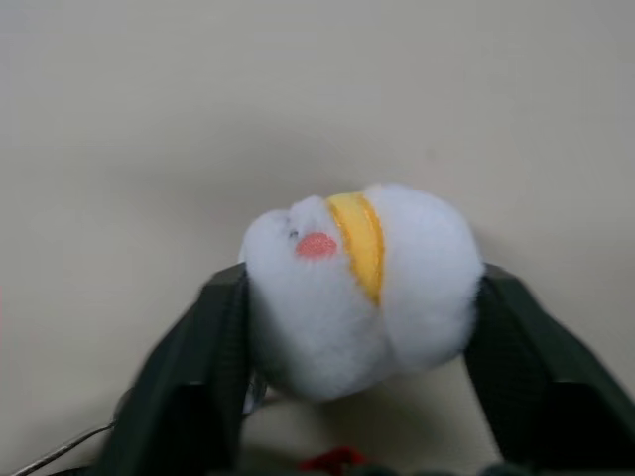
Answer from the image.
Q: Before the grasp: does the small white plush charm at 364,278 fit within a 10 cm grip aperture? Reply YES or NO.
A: YES
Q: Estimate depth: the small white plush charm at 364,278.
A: 7.9 cm
